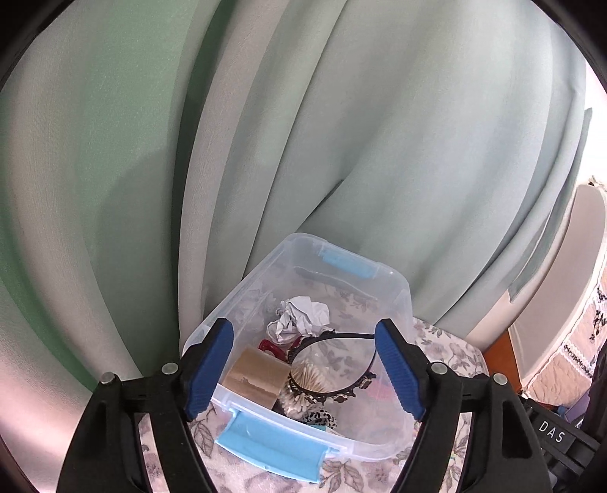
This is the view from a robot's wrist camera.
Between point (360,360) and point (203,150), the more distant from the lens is point (360,360).
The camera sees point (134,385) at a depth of 6.3 centimeters.
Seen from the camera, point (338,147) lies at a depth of 36.4 centimeters.
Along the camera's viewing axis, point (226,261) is 39.2 centimeters out.
